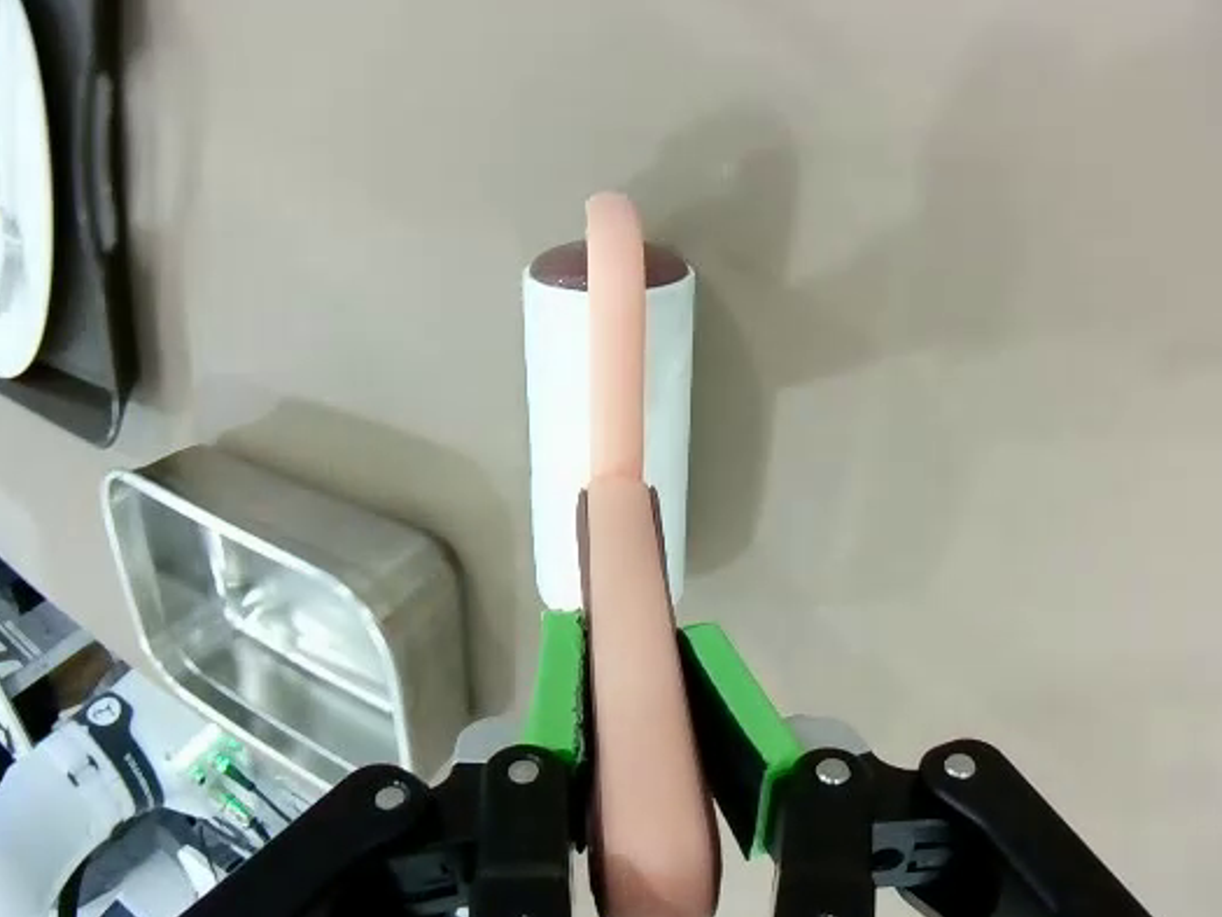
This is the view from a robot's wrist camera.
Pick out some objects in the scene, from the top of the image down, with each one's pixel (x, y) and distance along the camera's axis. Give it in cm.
1. white cylindrical roller: [553, 285]; 18.6 cm
2. metal rectangular container: [320, 631]; 38.2 cm

